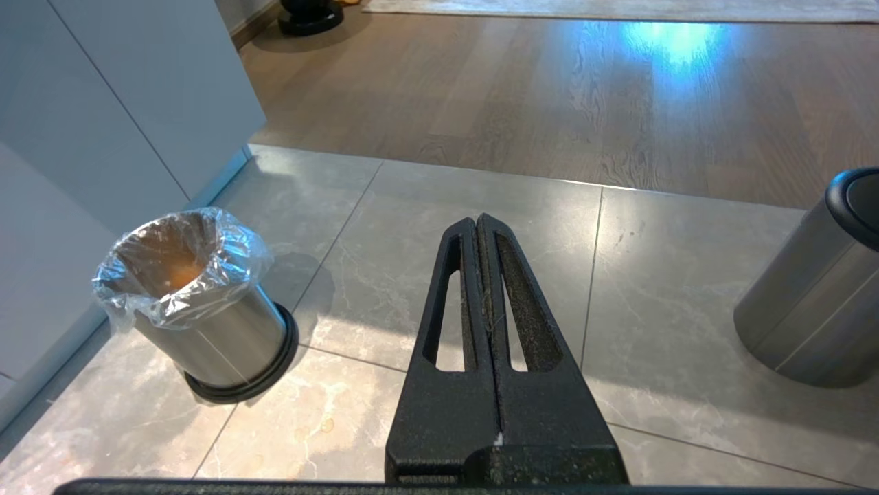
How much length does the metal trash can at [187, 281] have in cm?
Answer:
35.3 cm
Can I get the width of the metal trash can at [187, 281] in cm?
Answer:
23.4 cm
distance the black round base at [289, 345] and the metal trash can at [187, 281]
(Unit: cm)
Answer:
21.7 cm
